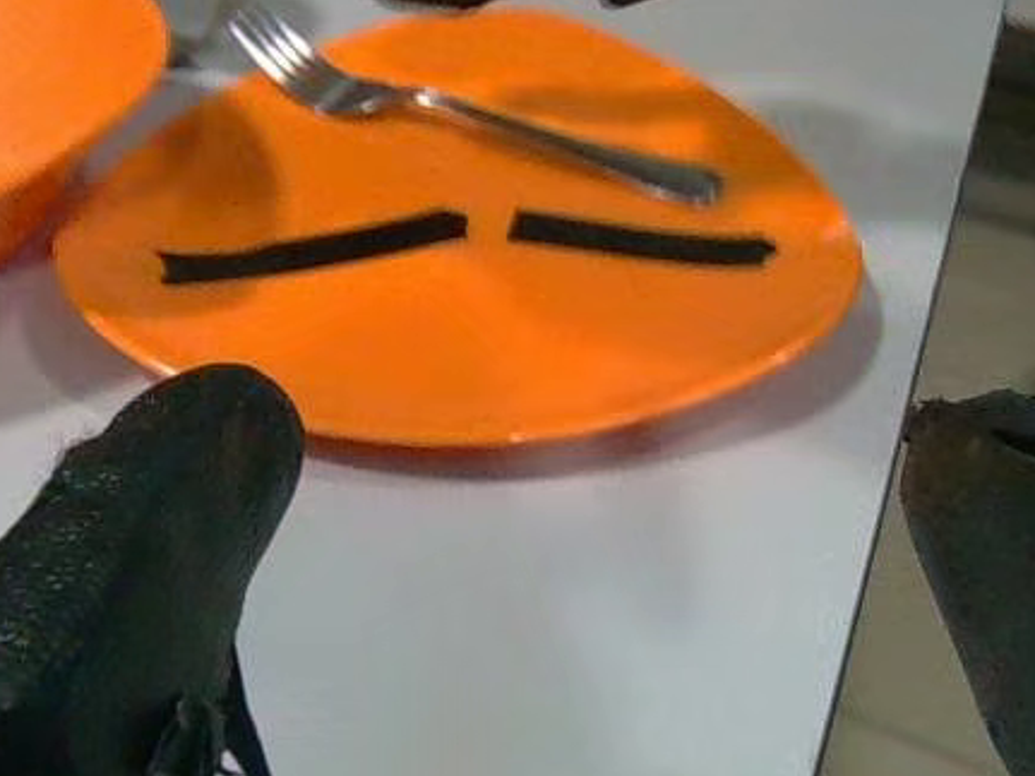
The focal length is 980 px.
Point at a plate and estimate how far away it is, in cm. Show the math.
Location: (440, 287)
Opposite edges: (57, 273), (829, 194)
Size in the image = sqrt((829 - 57)^2 + (273 - 194)^2) = 776 px
True size: about 22.0 cm
Depth = focal length * true size / size in the image = 980 * 22.0 / 776 = 27.8 cm
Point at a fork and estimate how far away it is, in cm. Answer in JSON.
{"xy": [327, 90], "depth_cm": 34.5}
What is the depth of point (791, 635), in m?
0.203
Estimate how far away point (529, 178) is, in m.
0.316
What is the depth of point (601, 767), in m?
0.182
